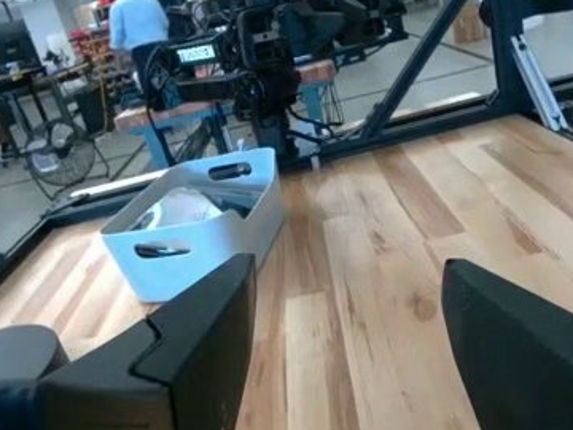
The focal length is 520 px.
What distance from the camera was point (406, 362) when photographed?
36.8cm

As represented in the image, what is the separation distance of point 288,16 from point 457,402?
1.585ft

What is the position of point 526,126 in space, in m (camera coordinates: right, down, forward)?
(0.362, -0.133, 0.753)

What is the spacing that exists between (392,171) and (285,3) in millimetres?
268

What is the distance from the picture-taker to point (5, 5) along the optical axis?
4.119 m

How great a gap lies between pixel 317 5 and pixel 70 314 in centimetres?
46.7

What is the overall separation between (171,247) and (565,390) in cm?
46.5

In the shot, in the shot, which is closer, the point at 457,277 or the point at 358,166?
the point at 457,277

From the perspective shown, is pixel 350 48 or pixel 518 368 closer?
pixel 518 368

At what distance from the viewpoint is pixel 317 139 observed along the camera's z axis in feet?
2.737

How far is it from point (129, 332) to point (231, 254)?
1.444 feet

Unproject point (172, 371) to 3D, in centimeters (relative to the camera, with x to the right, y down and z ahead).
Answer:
(-1.4, 1.9, 6.3)

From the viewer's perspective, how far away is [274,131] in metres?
0.777

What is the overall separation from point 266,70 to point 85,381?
661 mm

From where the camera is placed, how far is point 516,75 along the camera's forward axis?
78.4 cm

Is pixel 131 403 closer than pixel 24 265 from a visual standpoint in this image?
Yes

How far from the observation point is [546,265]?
1.387 ft

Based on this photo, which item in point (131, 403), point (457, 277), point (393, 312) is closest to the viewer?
point (131, 403)

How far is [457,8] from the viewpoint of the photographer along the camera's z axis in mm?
735

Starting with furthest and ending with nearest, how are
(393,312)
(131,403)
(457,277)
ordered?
(393,312) → (457,277) → (131,403)

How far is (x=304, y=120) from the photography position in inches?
32.21

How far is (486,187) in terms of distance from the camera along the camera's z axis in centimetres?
59.7

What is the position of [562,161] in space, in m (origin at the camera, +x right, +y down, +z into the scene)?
(0.335, -0.065, 0.604)
